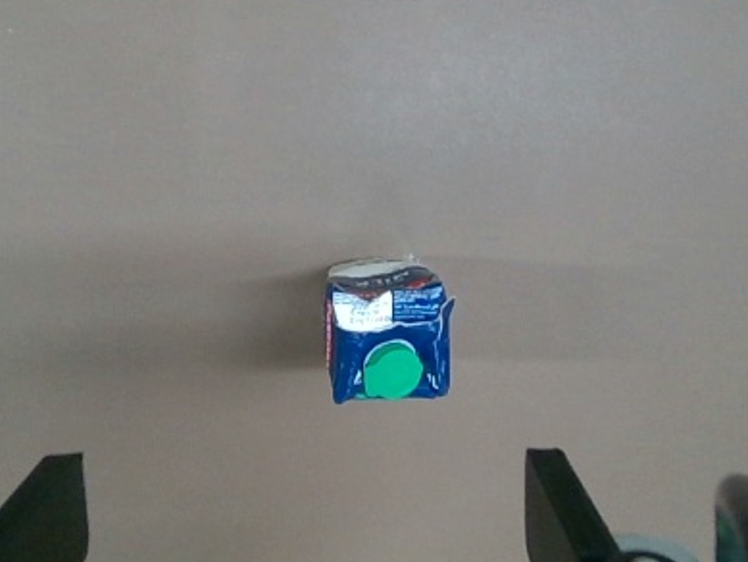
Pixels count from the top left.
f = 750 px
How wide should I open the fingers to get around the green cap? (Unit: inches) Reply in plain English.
For the green cap, the width is 1.3 inches.
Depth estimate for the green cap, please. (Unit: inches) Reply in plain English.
Seen from the camera, the green cap lies at a depth of 16.5 inches.
